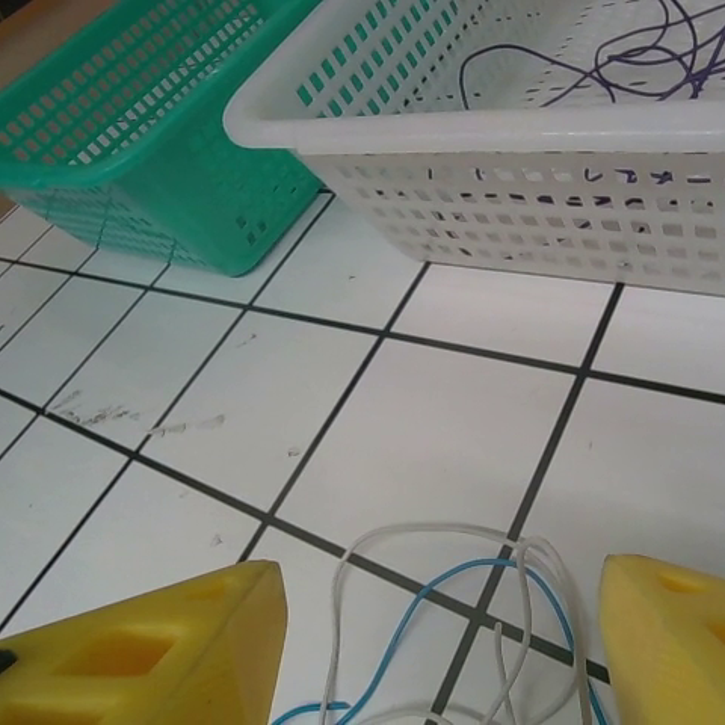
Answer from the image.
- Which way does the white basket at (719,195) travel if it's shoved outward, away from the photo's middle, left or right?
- right
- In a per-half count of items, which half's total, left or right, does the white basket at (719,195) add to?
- right
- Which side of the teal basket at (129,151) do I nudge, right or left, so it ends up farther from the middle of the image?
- right
